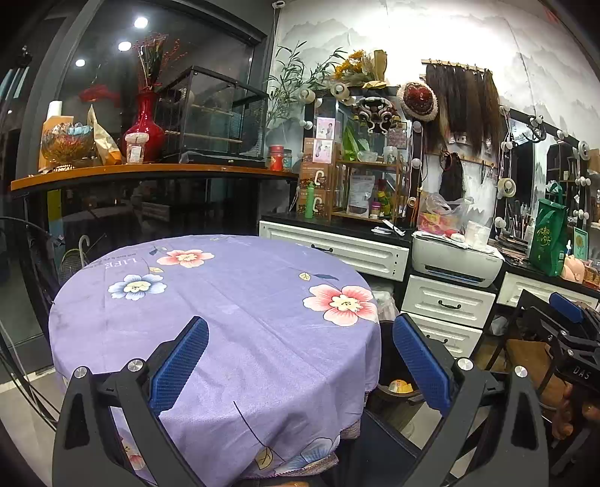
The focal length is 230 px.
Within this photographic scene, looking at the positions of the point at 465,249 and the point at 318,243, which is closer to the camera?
the point at 465,249

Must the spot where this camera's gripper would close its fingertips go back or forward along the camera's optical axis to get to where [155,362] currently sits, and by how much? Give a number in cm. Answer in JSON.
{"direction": "back", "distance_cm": 6.1}

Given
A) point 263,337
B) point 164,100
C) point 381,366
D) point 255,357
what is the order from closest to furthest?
point 255,357, point 263,337, point 381,366, point 164,100

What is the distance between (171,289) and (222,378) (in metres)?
0.26

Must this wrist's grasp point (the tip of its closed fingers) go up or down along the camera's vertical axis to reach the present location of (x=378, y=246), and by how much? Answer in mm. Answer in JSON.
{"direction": "up", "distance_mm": 58}

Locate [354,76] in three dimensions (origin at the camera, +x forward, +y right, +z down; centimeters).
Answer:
(106.9, 33.1, -106.2)

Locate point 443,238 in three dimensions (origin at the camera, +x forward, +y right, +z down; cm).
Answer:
(77.3, 55.6, -5.3)

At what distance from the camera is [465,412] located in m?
0.04

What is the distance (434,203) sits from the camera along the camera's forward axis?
32.19 inches

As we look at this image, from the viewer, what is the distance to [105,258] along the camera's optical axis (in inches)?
19.66

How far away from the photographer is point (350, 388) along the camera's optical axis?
274 mm

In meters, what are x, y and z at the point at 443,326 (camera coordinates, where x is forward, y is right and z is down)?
(0.839, 0.637, 0.333)

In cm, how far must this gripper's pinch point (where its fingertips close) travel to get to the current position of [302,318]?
25.2

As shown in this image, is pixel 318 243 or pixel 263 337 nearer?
pixel 263 337

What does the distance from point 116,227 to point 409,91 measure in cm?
205.5

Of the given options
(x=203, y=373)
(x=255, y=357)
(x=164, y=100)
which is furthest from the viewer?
(x=164, y=100)

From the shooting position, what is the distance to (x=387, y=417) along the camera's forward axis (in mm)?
410

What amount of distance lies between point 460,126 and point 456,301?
914mm

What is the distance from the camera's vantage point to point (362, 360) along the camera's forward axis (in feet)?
0.97

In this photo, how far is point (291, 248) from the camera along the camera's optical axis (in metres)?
0.75

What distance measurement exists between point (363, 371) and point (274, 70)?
190.1cm

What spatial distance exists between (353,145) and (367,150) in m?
0.18

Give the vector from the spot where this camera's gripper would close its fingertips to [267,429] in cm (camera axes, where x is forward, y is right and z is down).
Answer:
(5.7, -3.4, 15.2)

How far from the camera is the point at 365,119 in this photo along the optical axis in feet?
3.60

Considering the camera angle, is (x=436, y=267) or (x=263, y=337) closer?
(x=263, y=337)

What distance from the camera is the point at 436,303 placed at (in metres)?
0.85
